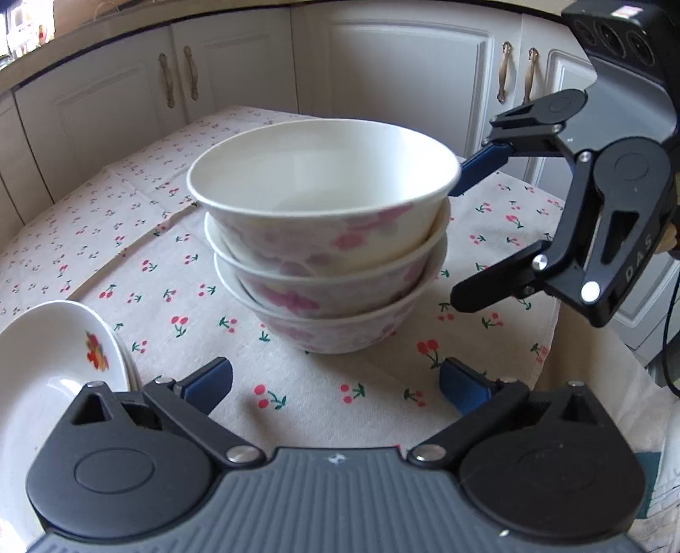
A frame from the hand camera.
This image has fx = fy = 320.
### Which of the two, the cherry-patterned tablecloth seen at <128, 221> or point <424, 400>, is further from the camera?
The cherry-patterned tablecloth seen at <128, 221>

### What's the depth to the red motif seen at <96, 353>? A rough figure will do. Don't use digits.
One hundred twenty-nine millimetres

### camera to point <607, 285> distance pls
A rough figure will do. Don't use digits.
Seventy-five millimetres

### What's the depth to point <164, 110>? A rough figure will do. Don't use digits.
Five hundred seventy-three millimetres

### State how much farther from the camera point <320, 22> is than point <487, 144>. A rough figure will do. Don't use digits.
Four hundred fifty millimetres

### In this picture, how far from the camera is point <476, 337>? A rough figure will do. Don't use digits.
One hundred sixty-two millimetres

